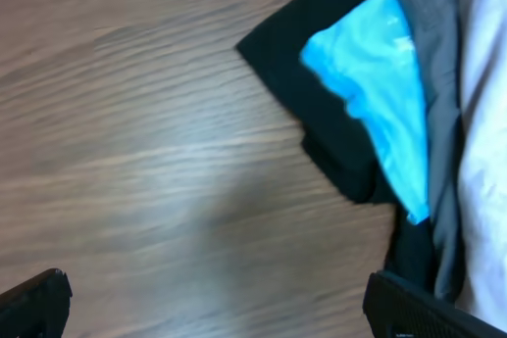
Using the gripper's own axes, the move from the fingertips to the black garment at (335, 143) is 105 millimeters right, 25 millimeters down and 197 millimeters forward.
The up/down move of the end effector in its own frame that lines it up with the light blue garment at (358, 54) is 49 millimeters up.
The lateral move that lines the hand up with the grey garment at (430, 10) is 173 millimeters right.
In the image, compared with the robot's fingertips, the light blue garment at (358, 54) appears higher.
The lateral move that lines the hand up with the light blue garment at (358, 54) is 121 millimeters right.
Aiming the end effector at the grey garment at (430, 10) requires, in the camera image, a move up.
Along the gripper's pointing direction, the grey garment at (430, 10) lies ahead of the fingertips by 218 millimeters.
